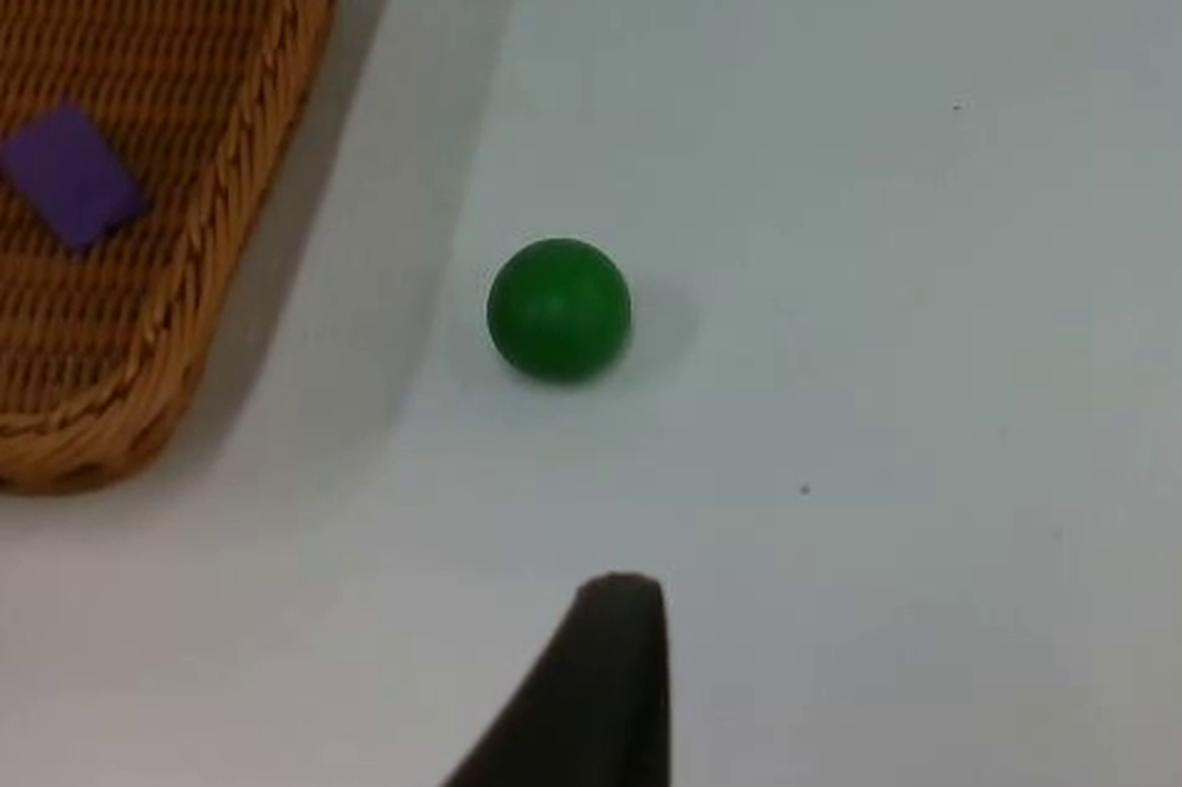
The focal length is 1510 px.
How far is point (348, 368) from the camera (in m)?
0.478
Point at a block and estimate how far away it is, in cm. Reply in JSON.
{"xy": [73, 177], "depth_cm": 48.7}
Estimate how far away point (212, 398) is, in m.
0.472
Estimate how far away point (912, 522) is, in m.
0.437
